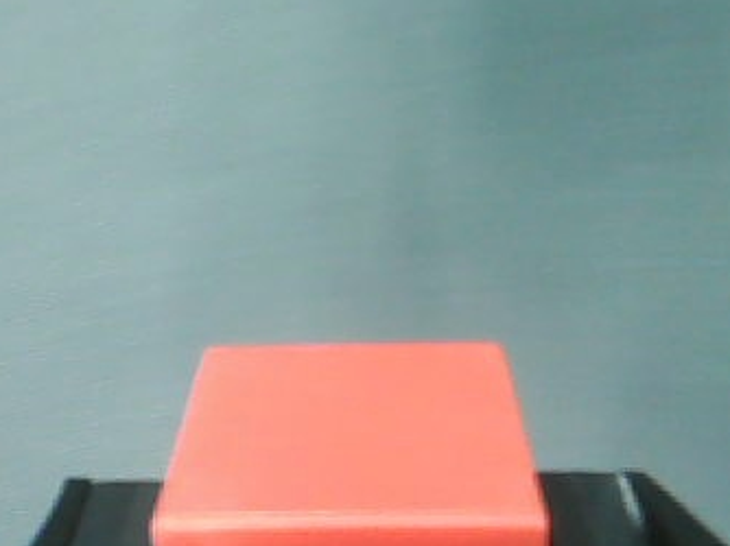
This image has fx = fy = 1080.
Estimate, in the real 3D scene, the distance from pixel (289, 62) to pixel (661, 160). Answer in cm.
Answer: Somewhere around 9.2 cm.
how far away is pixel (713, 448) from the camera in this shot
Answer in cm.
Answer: I'd say 25.0 cm.
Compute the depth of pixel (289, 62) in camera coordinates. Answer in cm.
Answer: The depth is 26.5 cm.
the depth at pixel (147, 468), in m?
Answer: That's 0.269 m.
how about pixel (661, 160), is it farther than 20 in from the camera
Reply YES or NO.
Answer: NO
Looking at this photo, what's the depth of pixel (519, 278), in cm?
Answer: Maybe 25.7 cm.
